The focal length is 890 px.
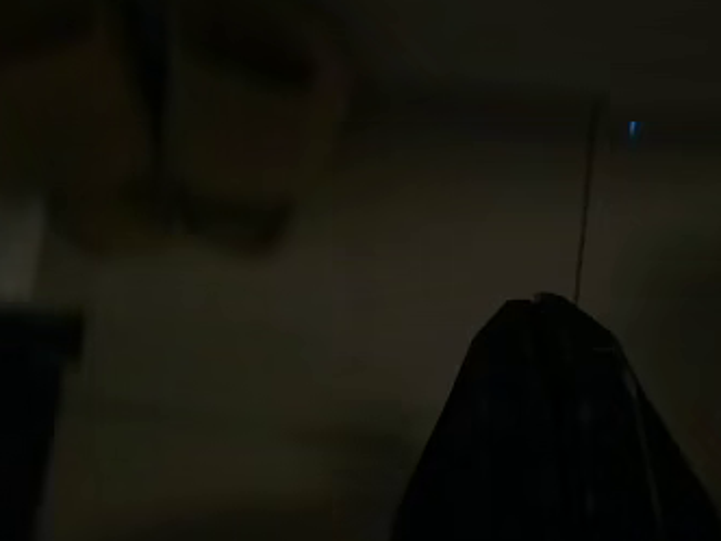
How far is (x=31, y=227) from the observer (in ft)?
2.201

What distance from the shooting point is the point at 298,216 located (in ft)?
2.562

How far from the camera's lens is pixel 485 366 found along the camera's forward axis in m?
0.094

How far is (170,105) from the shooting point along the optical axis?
58.1 cm

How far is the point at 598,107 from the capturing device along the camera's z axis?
68.3 cm

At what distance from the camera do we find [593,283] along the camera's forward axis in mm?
714

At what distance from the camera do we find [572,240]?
724 mm
